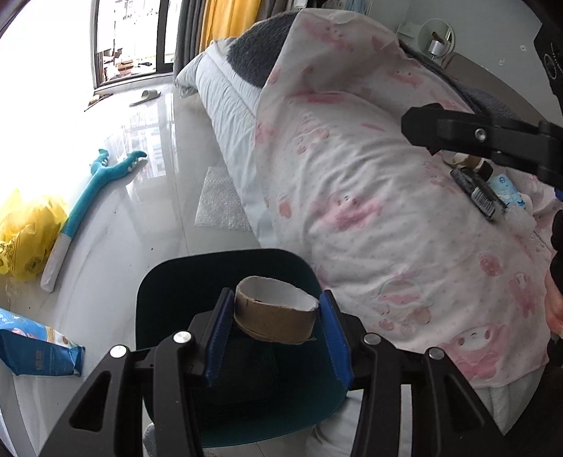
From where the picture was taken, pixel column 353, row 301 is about 20.6 cm away.
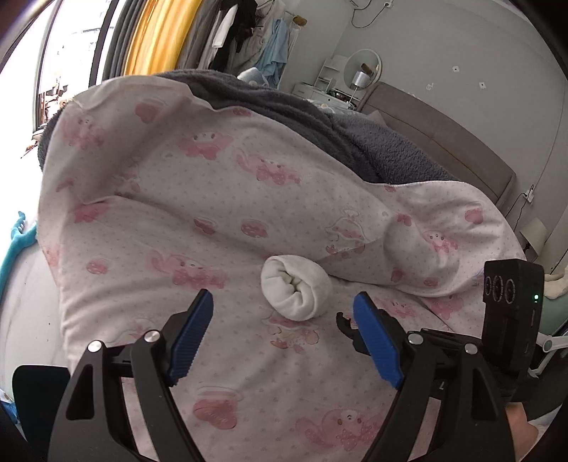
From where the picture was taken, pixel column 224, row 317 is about 17.1 cm away.
